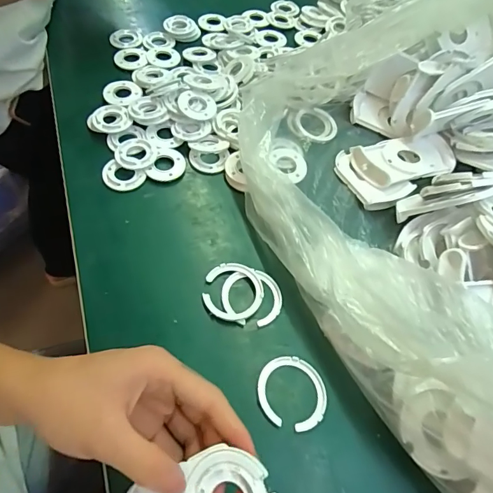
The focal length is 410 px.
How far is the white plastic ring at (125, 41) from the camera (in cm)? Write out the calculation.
Edge pixels: (109, 41), (142, 36)
Actual size ≈ 4.7 cm
Size in the image = √((142 − 109)² + (41 − 36)²) = 33 px
Depth = focal length × actual size / size in the image = 410 × 4.7 / 33 = 58.4 cm
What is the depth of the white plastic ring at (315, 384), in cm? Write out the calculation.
Edge pixels: (296, 356), (296, 432)
Actual size ≈ 5.8 cm
Size in the image = 432 − 356 = 76 px
Depth = focal length × actual size / size in the image = 410 × 5.8 / 76 = 31.3 cm
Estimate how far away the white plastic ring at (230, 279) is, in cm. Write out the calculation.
Edge pixels: (201, 295), (264, 295)
Actual size ≈ 5.4 cm
Size in the image = 264 − 201 = 63 px
Depth = focal length × actual size / size in the image = 410 × 5.4 / 63 = 35.1 cm
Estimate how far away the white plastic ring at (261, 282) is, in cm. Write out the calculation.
Edge pixels: (221, 297), (282, 297)
Actual size ≈ 5.3 cm
Size in the image = 282 − 221 = 61 px
Depth = focal length × actual size / size in the image = 410 × 5.3 / 61 = 35.6 cm
